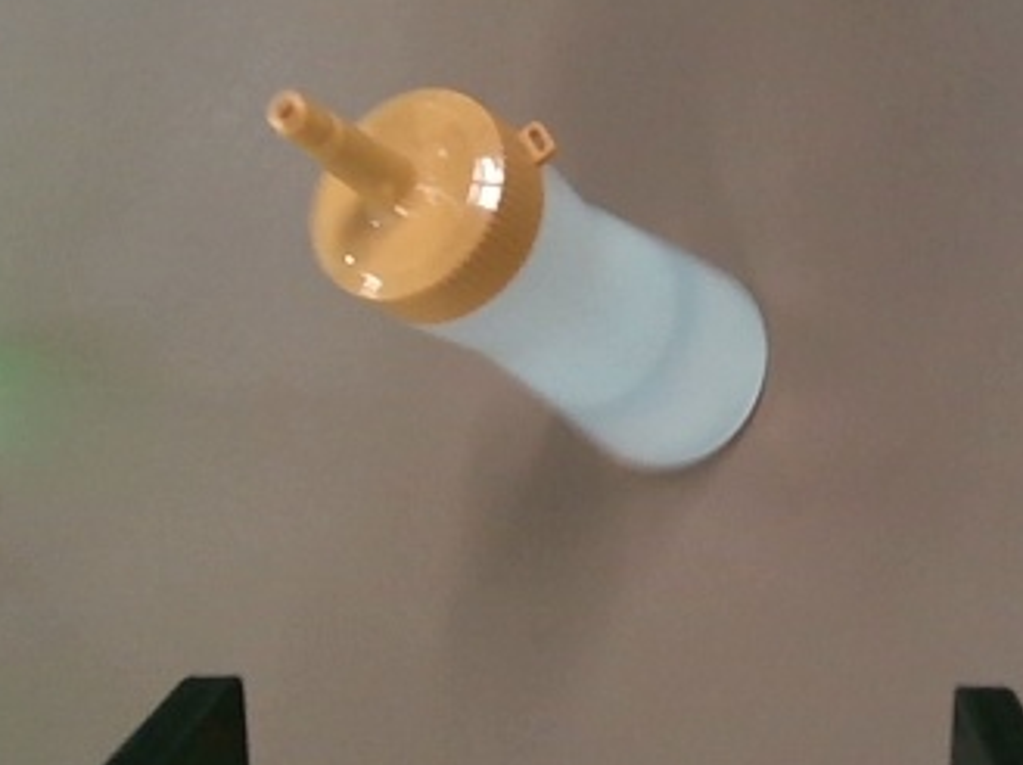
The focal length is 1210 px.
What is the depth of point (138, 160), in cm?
55.1
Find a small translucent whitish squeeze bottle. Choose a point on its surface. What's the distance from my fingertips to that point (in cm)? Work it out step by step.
Where the fingertips would meet: pixel (609, 710), depth ≈ 16.4 cm
Small translucent whitish squeeze bottle: pixel (449, 222), depth ≈ 26.8 cm
Ahead = object depth - fingertip depth = 26.8 - 16.4 = 10.4 cm
Right of the fingertips ≈ -4.2 cm
Down from the fingertips ≈ -7.1 cm
Straight-line distance = sqrt(ahead^2 + right^2 + down^2) = sqrt(10.4^2 + (-4.2)^2 + (-7.1)^2) = 13.3 cm
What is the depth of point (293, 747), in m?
0.427
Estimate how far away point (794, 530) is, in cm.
38.3
